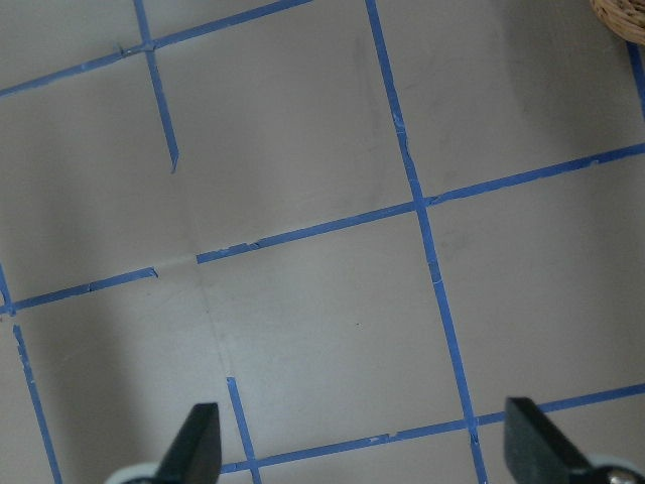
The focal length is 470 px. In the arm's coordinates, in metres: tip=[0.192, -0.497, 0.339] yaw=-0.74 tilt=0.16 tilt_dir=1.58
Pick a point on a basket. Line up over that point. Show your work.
Basket: pixel (623, 15)
Going straight down, the gripper lands at: (372, 296)
Error right in the picture ~ 0.216 m
Error up in the picture ~ 0.243 m
Picture right, in the arm's axes = (cos(yaw), sin(yaw)) = (cos(-0.74), sin(-0.74)) = (0.738, -0.674)
Picture up, in the arm's axes = (-sin(yaw), cos(yaw)) = (0.674, 0.738)
Move = error right * picture right + error up * picture up = 0.216 * (0.738, -0.674) + 0.243 * (0.674, 0.738) = (0.323, 0.034) m
Goal = tip + move = (0.192, -0.497) + (0.323, 0.034) = (0.515, -0.463) m
Length of the move = sqrt(0.323**2 + 0.034**2) = 0.325 m
Already lined up (within 0.02 m)? 0.325 >= 0.02, so no
